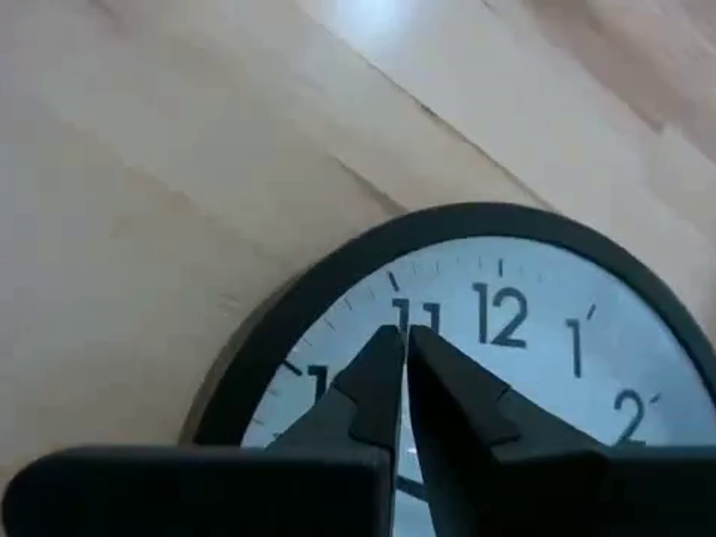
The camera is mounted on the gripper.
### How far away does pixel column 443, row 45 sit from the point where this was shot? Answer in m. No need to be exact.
0.23 metres.

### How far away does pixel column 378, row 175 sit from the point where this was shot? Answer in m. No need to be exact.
0.20 metres.

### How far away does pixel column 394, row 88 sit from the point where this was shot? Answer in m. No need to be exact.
0.21 metres.

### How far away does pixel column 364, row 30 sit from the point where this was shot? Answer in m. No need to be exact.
0.22 metres.

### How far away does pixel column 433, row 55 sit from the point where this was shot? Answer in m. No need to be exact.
0.22 metres.

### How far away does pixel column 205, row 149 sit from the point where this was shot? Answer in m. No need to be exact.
0.18 metres.

